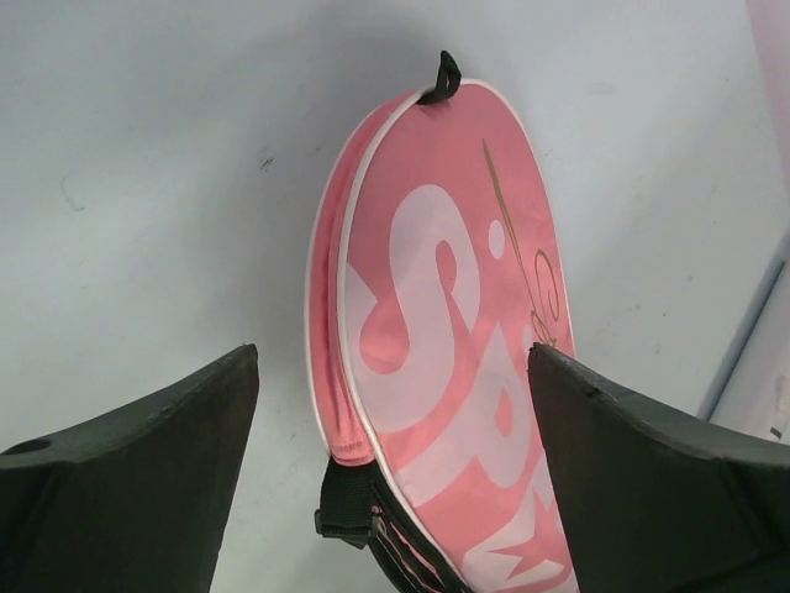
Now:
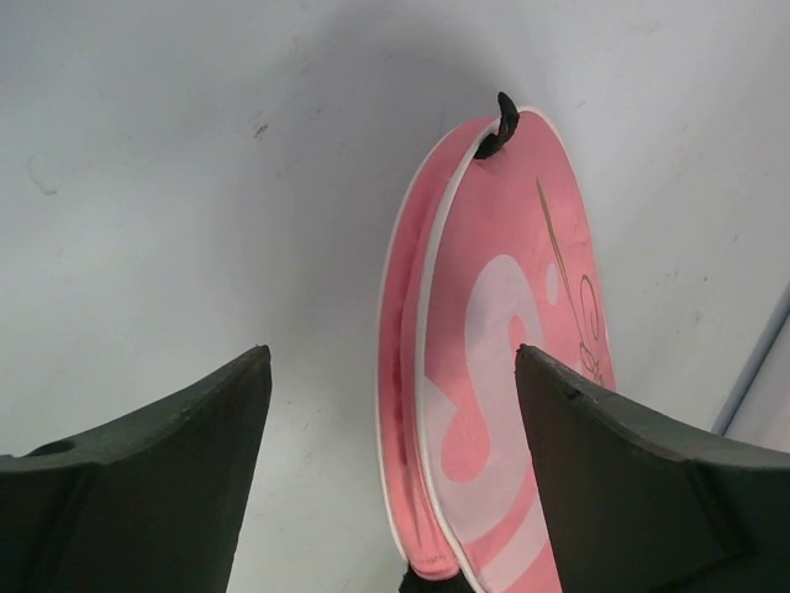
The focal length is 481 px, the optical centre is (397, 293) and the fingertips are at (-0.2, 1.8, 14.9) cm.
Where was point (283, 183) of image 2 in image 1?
[283, 209]
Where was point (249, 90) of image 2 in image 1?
[259, 127]
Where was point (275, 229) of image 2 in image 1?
[272, 249]
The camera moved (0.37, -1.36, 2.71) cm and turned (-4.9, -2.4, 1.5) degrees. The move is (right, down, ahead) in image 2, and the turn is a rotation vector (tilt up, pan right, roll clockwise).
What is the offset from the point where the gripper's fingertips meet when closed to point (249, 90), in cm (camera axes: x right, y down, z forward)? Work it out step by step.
In image 1: (259, 127)
Lens distortion: small
Corrected for the turn = (259, 127) rotated by (4.9, 2.4, -1.5) degrees = (271, 85)
Shift in x = 271 - 249 = 22 px
Pixels from centre = 271 - 397 = -126 px
Depth = (focal length * move right - pixels from centre * move ahead) / shift = (481 * 0.37 - (-126) * 2.71) / 22 = (177.97 - (-341.46)) / 22 = 519.43 / 22 = 23.6 cm
Right of the camera = (x - centre x) * depth / focal length = (249 - 397) * 23.6 / 481 = -7.3 cm
Down from the camera = (y - centre y) * depth / focal length = (90 - 293) * 23.6 / 481 = -10.0 cm
From the fingertips = (right, down, depth) - fingertips = (-7.3, -10.0, 23.6) - (-0.2, 1.8, 14.9) = (-7.1, -11.8, 8.7) cm
Between the fingers? no
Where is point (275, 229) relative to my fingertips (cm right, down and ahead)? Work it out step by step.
In image 1: (272, 249)
Lens distortion: small
Corrected for the turn = (272, 249) rotated by (4.9, 2.4, -1.5) degrees = (290, 211)
Shift in y = 211 - 229 = -18 px
Pixels from centre = 211 - 293 = -82 px
Depth = (focal length * move down - pixels from centre * move ahead) / shift = (481 * (-1.36) - (-82) * 2.71) / (-18) = (-654.16 - (-222.22)) / (-18) = -431.94 / (-18) = 24.0 cm
Right of the camera = (x - centre x) * depth / focal length = (275 - 397) * 24.0 / 481 = -6.1 cm
Down from the camera = (y - centre y) * depth / focal length = (229 - 293) * 24.0 / 481 = -3.2 cm
From the fingertips = (right, down, depth) - fingertips = (-6.1, -3.2, 24.0) - (-0.2, 1.8, 14.9) = (-5.9, -5.0, 9.1) cm
Between the fingers? no
